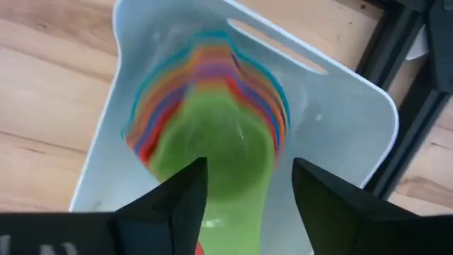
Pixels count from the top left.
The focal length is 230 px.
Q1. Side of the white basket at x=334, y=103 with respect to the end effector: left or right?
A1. Right.

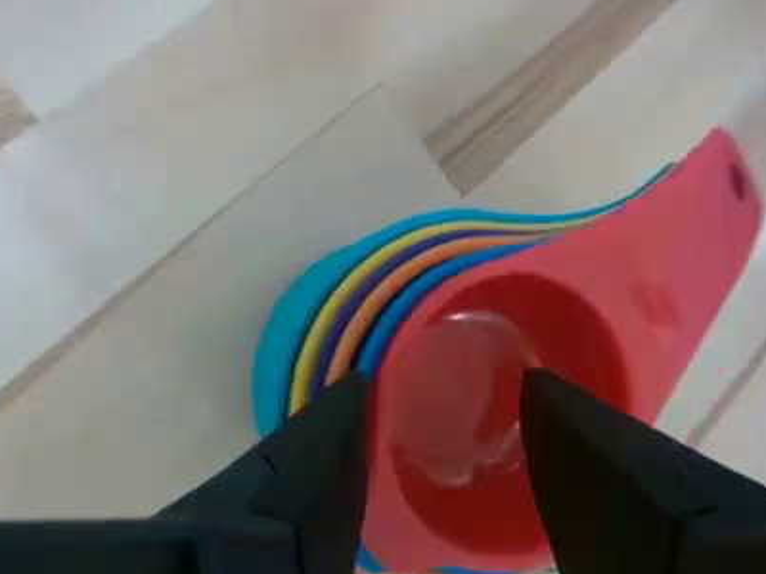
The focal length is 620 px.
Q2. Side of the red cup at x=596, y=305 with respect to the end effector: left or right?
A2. Right.

